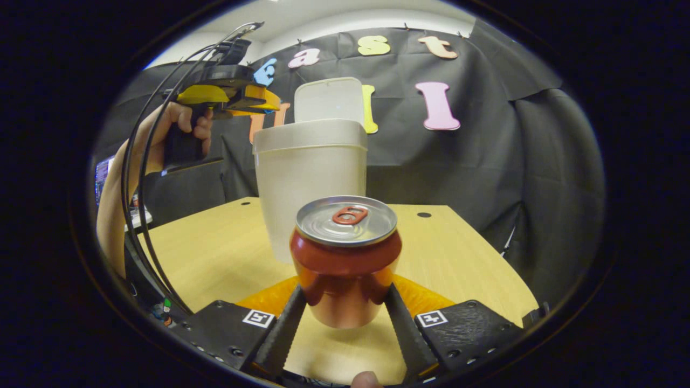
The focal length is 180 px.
Q1. How far away from the viewer does the surface at (407,161) sit? Round it.
A1. Estimated at 70 centimetres.

Q2. Looking at this photo, is the surface at (405,325) or the surface at (290,199) farther from where the picture was taken?
A2. That's the surface at (290,199).

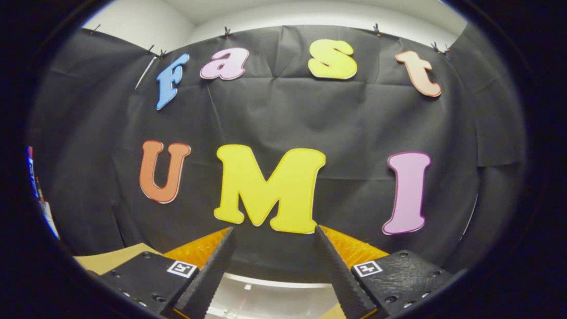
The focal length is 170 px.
Q3. How far away from the viewer does the surface at (162,127) sit? Round it.
A3. Estimated at 62 centimetres.

Q4. Looking at this photo, is the surface at (189,70) or the surface at (403,98) farther from where the picture was taken?
A4. That's the surface at (189,70).

